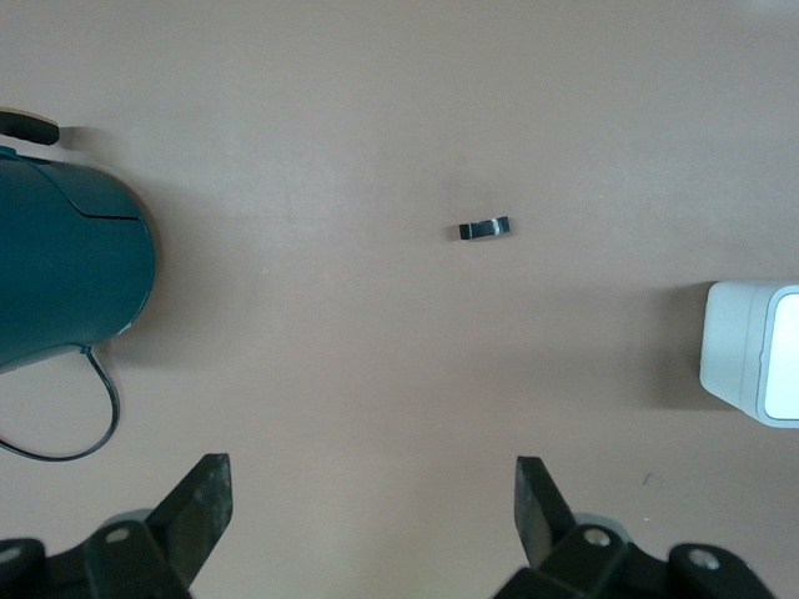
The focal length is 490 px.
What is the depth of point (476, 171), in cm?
59.1
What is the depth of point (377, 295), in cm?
61.7
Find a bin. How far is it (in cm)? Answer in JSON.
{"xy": [755, 351], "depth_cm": 49.9}
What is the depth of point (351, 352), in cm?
62.9
